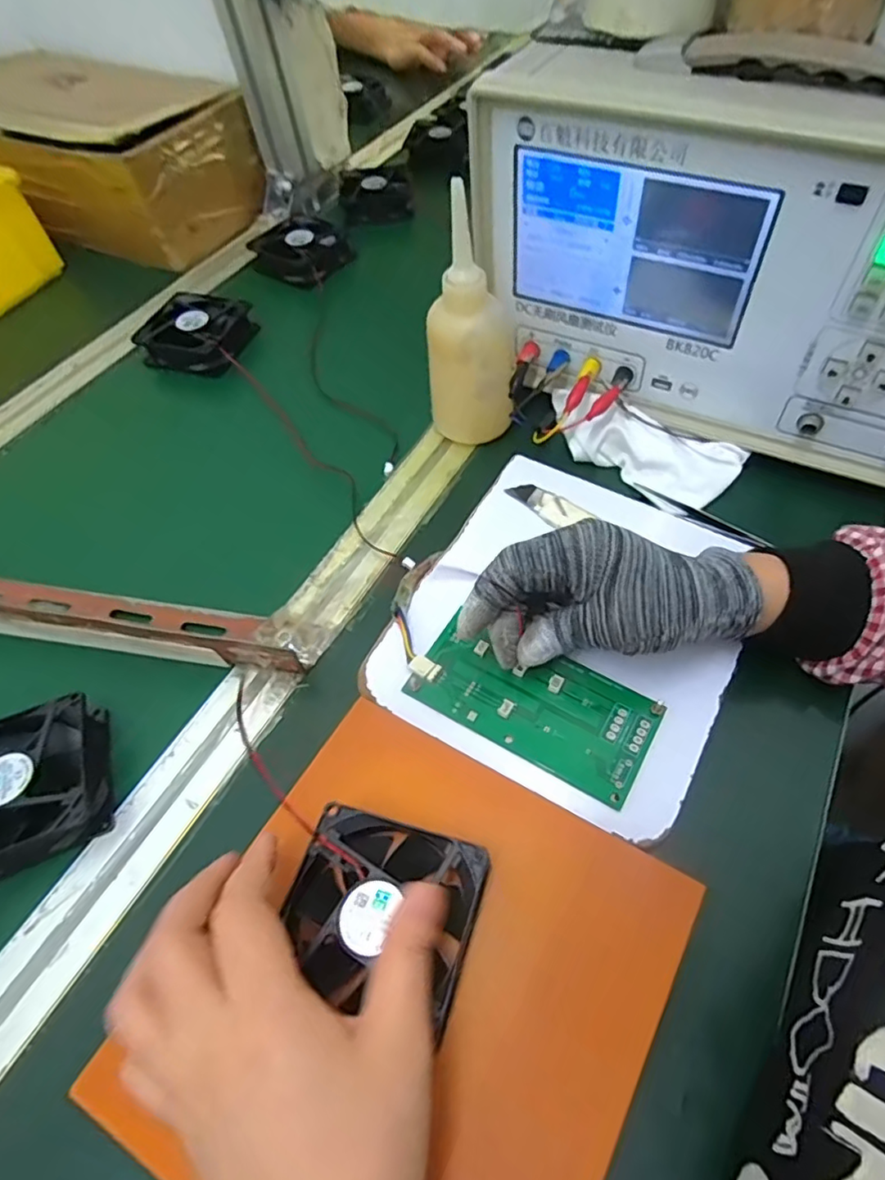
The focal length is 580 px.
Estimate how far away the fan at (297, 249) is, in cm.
59.7
